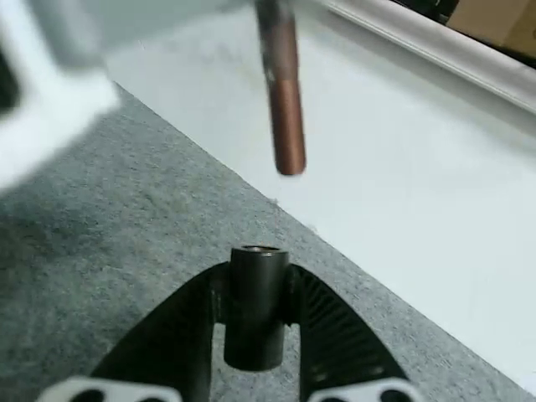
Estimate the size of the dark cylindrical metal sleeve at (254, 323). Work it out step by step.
Physical span ≈ 3.8 cm
Opposite edges: (252, 370), (260, 246)
Apparent span = √((260 − 252)² + (370 − 246)²) = 124 px
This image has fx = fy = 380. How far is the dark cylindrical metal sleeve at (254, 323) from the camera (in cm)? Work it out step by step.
Distance from the camera = focal length × physical span / apparent span = 380 × 3.8 / 124 = 11.6 cm
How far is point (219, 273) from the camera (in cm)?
12.0
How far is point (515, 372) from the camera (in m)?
0.40
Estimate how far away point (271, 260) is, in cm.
11.8
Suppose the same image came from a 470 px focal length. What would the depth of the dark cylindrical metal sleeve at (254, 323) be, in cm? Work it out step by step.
Distance from the camera = focal length × physical span / apparent span = 470 × 3.8 / 124 = 14.4 cm
